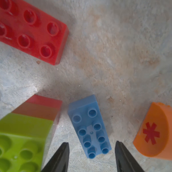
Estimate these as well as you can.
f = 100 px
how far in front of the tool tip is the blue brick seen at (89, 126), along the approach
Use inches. 0.5
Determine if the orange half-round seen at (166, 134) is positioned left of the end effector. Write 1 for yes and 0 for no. 0
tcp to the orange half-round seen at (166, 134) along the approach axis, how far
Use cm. 1.0
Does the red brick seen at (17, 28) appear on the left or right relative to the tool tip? left
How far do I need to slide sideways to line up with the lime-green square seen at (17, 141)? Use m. left: 0.045
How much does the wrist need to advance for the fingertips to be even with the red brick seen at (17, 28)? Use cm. 2.4
